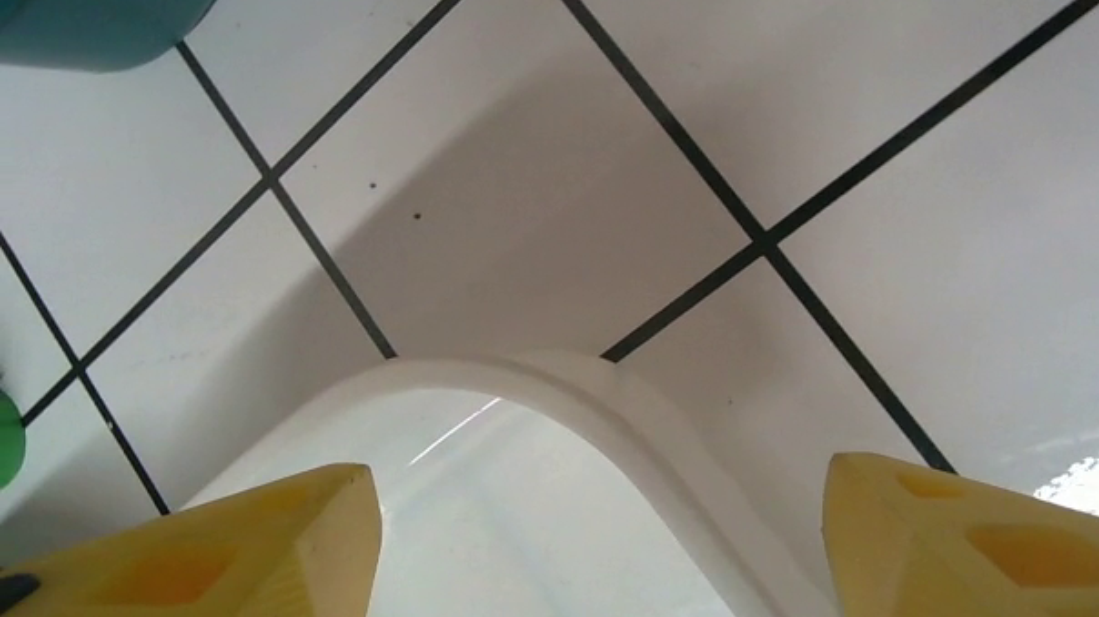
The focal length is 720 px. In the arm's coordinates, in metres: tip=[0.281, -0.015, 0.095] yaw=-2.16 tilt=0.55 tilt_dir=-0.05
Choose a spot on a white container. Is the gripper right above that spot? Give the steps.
White container: at (601, 397)
Spot straight below the gripper: (701, 372)
Offset right in the image ~ -0.024 m
Offset up in the image ~ -0.007 m
Image right, in the arm's axes = (cos(yaw), sin(yaw)) = (cos(-2.16), sin(-2.16)) = (-0.556, -0.831)
Image up, in the arm's axes = (-sin(yaw), cos(yaw)) = (0.831, -0.556)
Move = offset right * image right + offset up * image up = -0.024 * (-0.556, -0.831) + (-0.007) * (0.831, -0.556) = (0.008, 0.024) m
Goal = tip + move = (0.281, -0.015) + (0.008, 0.024) = (0.289, 0.009) m
Length of the move = sqrt(0.008**2 + 0.024**2) = 0.025 m
Lined up (within 0.02 m)? 0.025 >= 0.02, so no
